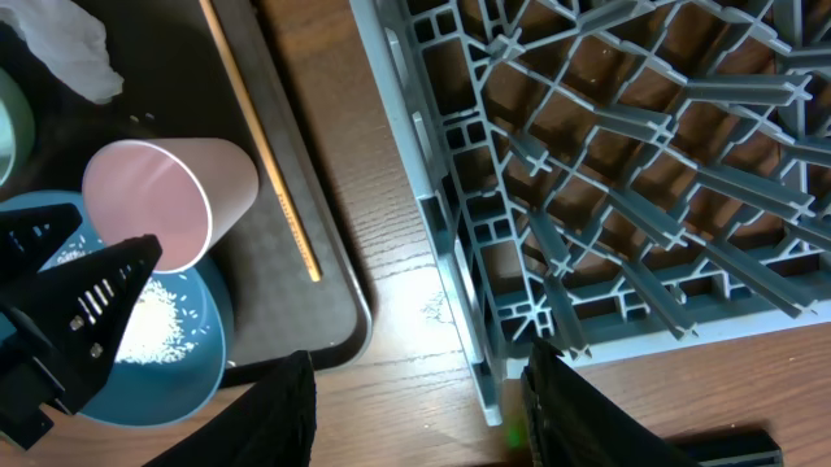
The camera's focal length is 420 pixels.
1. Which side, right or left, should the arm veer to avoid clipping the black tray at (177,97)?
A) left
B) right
B)
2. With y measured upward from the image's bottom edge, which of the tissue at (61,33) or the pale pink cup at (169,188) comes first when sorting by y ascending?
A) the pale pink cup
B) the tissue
A)
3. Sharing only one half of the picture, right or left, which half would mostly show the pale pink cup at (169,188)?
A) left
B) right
A)
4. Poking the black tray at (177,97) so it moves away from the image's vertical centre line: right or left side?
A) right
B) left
A)
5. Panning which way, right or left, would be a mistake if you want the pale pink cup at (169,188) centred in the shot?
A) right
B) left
A)
